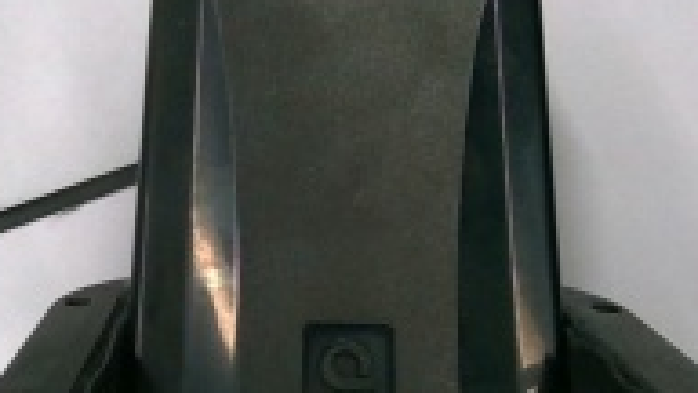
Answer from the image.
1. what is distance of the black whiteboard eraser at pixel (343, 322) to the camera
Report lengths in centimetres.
About 7.9 cm.
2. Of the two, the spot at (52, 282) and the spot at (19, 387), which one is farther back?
The spot at (52, 282).
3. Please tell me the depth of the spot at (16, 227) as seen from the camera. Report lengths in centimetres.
About 11.7 cm.
